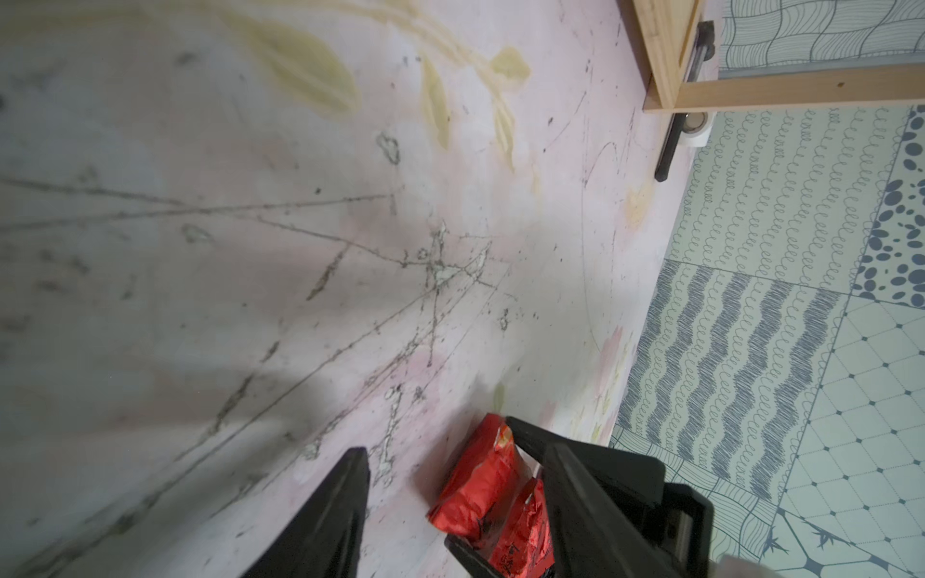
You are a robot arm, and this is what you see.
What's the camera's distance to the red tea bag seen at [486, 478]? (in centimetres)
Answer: 15.7 centimetres
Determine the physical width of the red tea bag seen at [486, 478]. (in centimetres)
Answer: 3.3 centimetres
